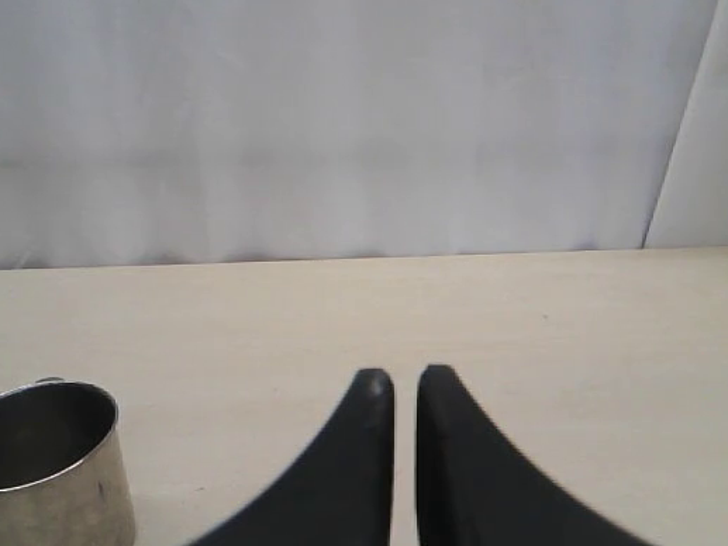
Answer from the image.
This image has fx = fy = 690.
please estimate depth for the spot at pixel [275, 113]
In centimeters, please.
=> The camera is 64 cm from the spot at pixel [275, 113].
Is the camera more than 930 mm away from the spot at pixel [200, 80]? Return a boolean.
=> false
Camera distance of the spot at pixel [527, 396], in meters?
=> Somewhere near 0.50 m.
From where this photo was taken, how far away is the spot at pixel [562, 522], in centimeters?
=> It's 7 cm away.
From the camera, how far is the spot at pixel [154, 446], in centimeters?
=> Looks like 45 cm.
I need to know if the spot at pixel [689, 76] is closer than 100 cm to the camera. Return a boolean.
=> true
